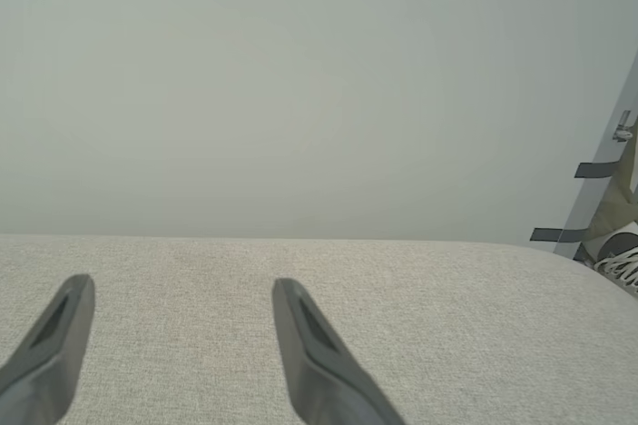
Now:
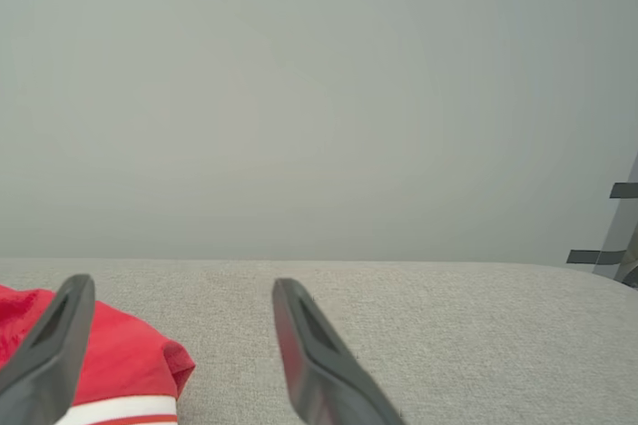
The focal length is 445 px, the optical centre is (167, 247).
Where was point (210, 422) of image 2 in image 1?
[170, 408]
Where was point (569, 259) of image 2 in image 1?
[532, 236]
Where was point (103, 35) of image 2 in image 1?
out of view
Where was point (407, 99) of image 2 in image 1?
[381, 74]
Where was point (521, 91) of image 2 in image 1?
[494, 68]
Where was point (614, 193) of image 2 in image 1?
[579, 173]
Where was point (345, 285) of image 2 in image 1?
[311, 265]
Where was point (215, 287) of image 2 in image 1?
[182, 267]
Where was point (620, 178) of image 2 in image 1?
[585, 158]
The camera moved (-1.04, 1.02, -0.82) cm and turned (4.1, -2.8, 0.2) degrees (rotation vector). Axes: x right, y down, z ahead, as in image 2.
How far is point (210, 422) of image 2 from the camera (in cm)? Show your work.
Same point in image 1: (170, 408)
Lens distortion: small
Without the rotation = (170, 408) rotated by (-4.1, 2.8, -0.2) degrees = (193, 445)
Shift in y = 445 - 422 = 23 px
Pixels from centre = 445 - 247 = 198 px
Depth = (focal length · move down - pixels from centre · move ahead) / shift = (445 · 1.02 - 198 · (-0.82)) / 23 = (453.9 - (-162.36)) / 23 = 616.26 / 23 = 26.8 cm
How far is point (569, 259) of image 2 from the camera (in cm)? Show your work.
Same point in image 1: (532, 236)
Lens distortion: too large to triangulate
Depth by eye ≈ 58.0 cm
